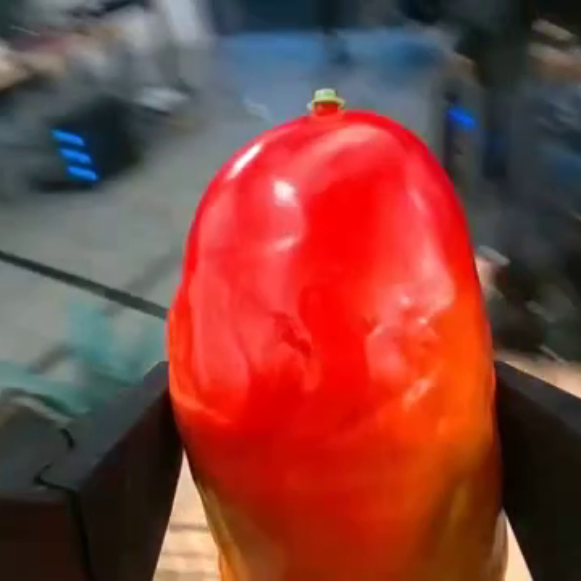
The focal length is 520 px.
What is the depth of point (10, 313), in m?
2.351
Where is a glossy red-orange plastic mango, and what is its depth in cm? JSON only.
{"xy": [331, 341], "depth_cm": 7.9}
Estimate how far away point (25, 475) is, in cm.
6.2
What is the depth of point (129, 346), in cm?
206.1
